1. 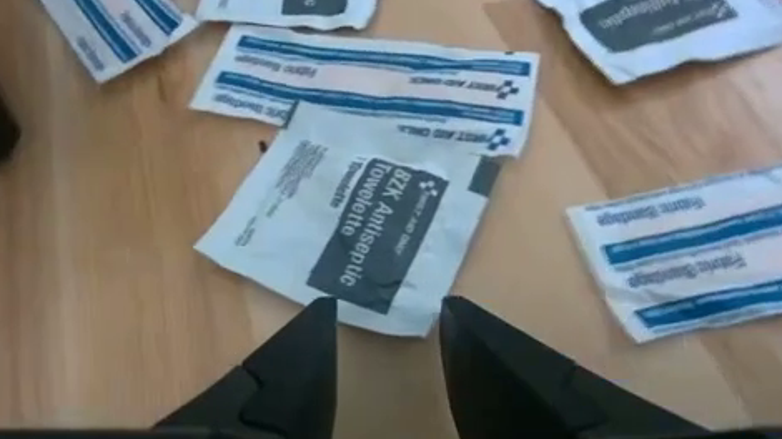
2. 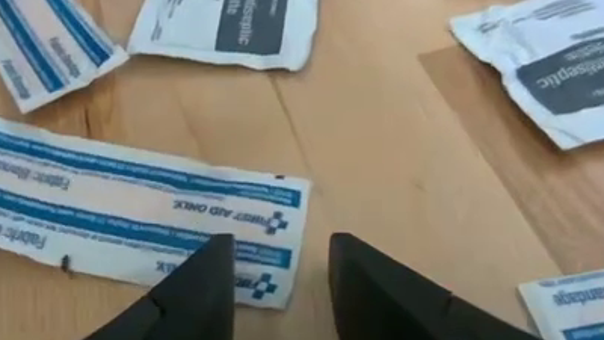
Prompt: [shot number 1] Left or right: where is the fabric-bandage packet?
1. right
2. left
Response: 1

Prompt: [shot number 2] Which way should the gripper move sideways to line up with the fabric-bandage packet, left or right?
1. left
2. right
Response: 1

